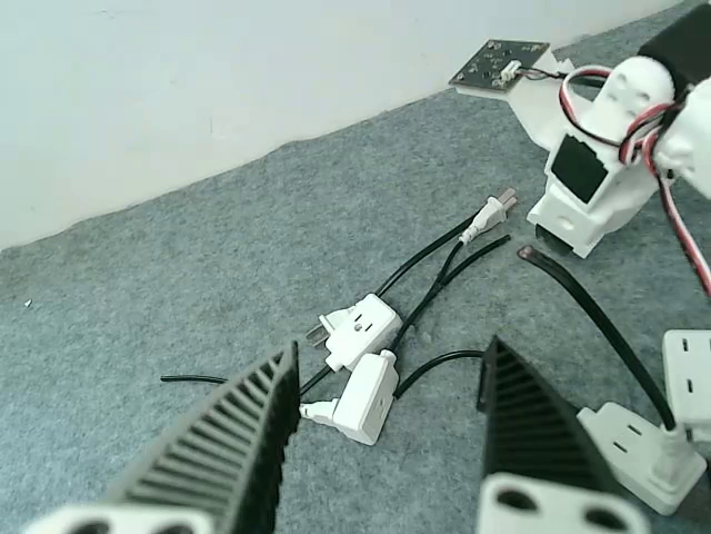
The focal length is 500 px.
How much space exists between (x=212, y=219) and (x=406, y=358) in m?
0.268

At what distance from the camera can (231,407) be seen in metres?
0.098

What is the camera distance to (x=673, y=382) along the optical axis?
0.257 meters

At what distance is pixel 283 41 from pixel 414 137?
148 mm

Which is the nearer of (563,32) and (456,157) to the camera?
(456,157)

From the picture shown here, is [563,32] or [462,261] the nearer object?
[462,261]

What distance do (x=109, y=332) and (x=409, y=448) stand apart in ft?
0.978

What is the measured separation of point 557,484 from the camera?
0.240ft

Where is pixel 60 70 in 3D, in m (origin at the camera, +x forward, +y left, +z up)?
(0.453, 0.264, 0.178)

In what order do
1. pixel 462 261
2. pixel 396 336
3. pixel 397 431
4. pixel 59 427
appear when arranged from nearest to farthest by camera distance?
pixel 397 431 → pixel 396 336 → pixel 462 261 → pixel 59 427

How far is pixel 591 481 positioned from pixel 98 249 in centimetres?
55.8

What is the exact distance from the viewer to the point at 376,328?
0.333 metres

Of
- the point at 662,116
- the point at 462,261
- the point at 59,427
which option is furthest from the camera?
the point at 59,427

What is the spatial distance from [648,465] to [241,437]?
8.91 inches

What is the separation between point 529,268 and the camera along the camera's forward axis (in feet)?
1.141

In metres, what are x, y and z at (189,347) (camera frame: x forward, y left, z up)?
(0.408, 0.133, -0.065)

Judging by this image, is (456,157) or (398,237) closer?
(398,237)

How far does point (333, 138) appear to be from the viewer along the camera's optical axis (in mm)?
520

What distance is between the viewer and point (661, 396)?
21.0 cm

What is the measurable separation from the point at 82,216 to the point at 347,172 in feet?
1.054

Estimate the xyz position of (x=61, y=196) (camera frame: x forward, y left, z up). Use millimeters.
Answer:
(553, 320, 79)

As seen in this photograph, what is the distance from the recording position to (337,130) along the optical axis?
52.7cm

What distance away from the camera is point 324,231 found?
438mm
